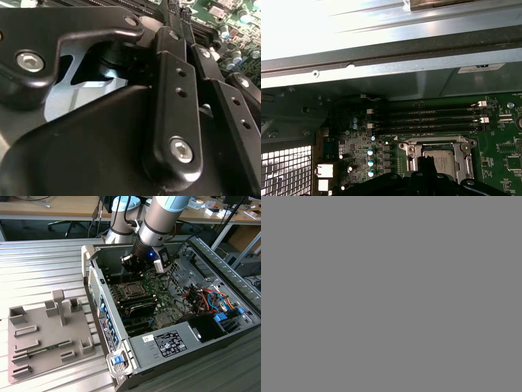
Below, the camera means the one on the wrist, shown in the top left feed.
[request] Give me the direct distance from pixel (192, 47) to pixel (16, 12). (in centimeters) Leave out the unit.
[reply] 7.9
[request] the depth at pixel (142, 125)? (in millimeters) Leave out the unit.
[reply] 82
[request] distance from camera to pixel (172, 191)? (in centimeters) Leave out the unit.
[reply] 6.9
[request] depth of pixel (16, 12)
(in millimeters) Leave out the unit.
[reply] 90
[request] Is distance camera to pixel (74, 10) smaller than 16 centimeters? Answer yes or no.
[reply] Yes.
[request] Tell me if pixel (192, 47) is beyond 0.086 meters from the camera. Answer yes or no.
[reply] Yes.
